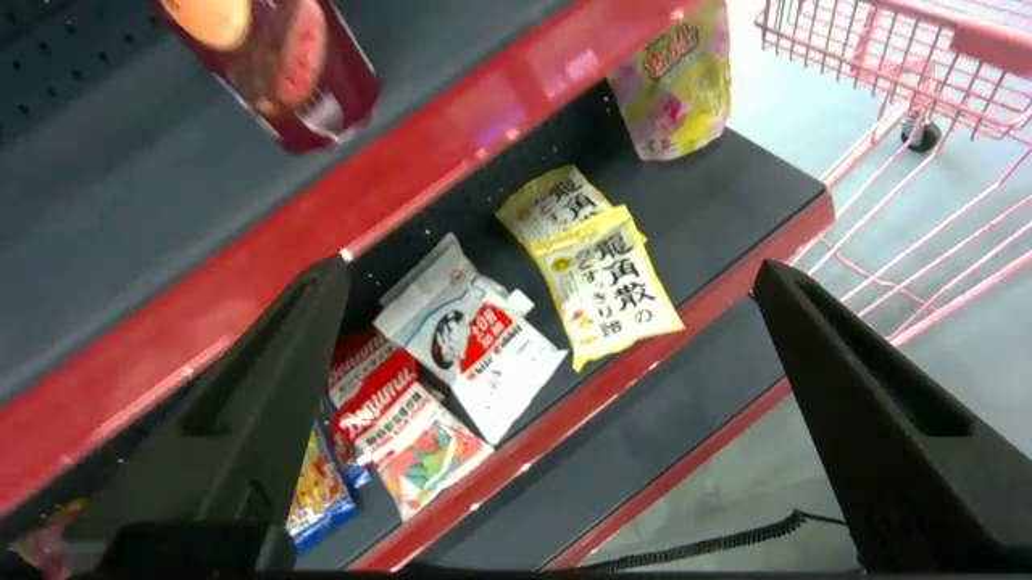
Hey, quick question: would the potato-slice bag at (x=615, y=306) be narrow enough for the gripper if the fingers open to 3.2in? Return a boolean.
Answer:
false
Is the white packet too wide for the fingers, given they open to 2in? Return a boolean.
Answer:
true
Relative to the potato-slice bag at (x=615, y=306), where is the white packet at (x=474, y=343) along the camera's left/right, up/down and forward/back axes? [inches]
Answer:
6.5in to the left; 1.7in down; 0.5in forward
